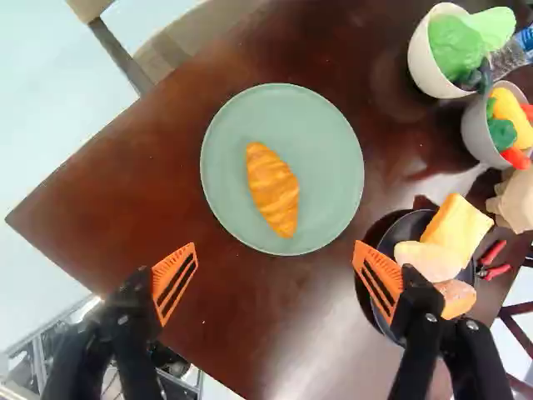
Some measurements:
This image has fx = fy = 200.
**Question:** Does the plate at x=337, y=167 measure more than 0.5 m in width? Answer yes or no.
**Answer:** No.

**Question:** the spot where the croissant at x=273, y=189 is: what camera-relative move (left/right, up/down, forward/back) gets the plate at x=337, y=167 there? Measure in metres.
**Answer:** 0.106 m left; 0.042 m down; 0.065 m back.

